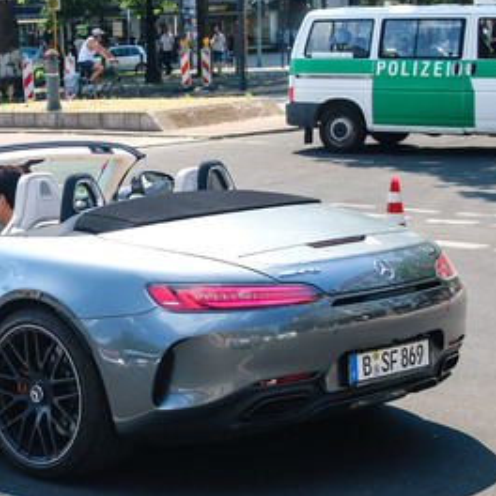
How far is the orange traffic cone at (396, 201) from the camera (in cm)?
995.3
